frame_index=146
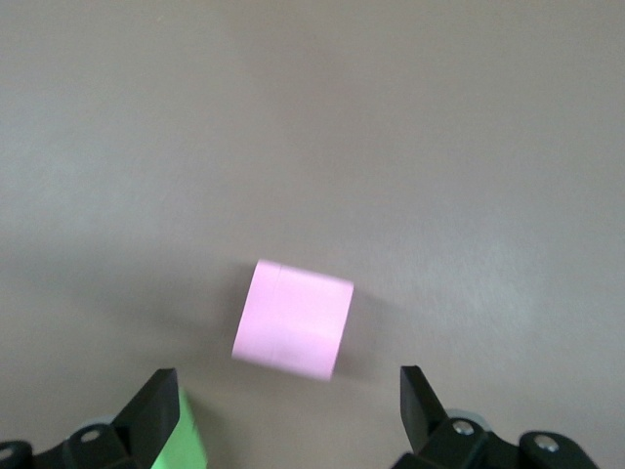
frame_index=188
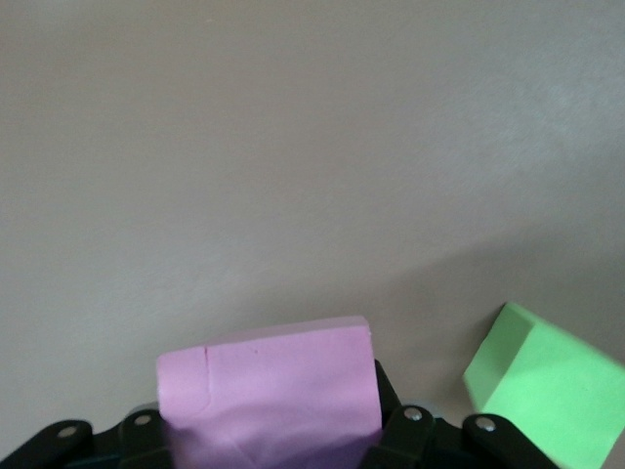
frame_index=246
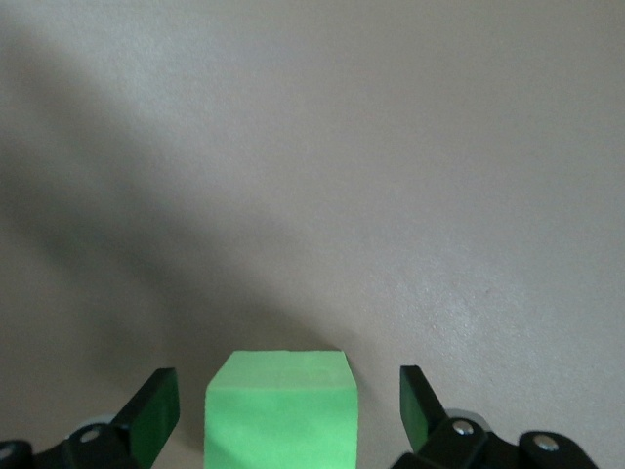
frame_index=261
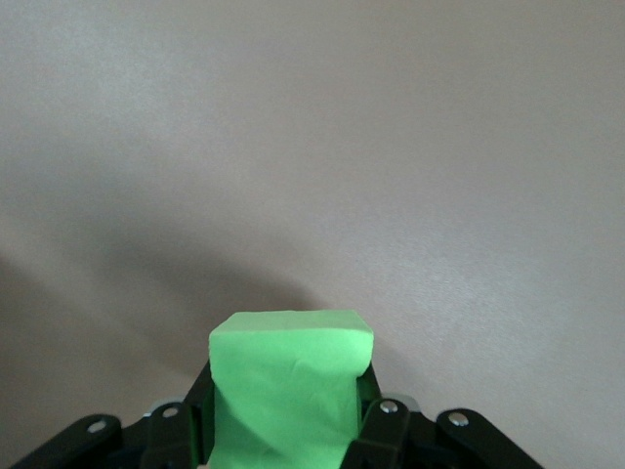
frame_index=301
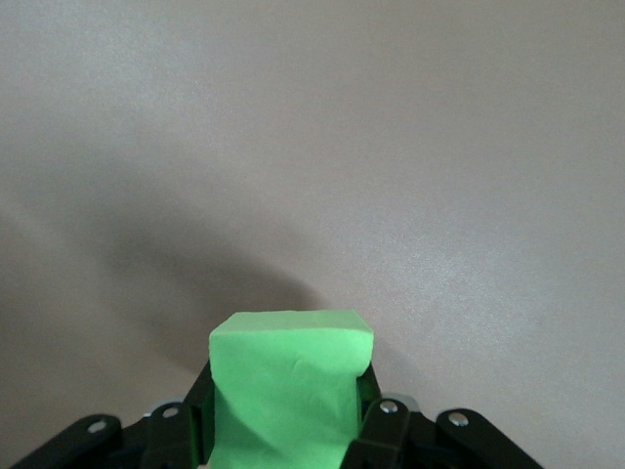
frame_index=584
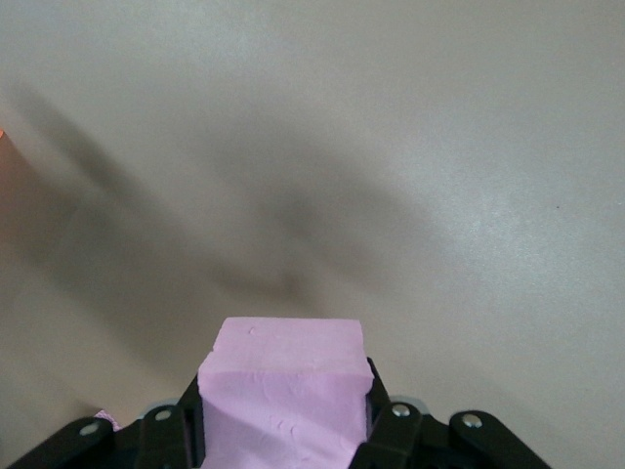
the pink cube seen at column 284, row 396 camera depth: 12.6 cm
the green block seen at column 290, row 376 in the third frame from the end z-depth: 13.1 cm
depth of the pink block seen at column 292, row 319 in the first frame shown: 23.4 cm
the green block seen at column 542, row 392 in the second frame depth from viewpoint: 20.0 cm
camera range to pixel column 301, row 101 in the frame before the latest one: 24.1 cm
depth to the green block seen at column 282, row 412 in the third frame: 14.5 cm
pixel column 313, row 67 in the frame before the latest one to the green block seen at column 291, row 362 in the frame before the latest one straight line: 18.8 cm
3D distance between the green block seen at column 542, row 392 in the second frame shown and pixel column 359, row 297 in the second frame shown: 12.6 cm
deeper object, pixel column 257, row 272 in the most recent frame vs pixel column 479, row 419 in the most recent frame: Pixel column 257, row 272 in the most recent frame
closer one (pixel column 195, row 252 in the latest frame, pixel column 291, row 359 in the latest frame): Pixel column 291, row 359 in the latest frame
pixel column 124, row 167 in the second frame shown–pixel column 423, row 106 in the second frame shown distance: 25.2 cm
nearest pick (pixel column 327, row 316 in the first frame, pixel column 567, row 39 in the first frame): Pixel column 327, row 316 in the first frame
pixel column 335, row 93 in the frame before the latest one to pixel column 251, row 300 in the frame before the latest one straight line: 14.2 cm
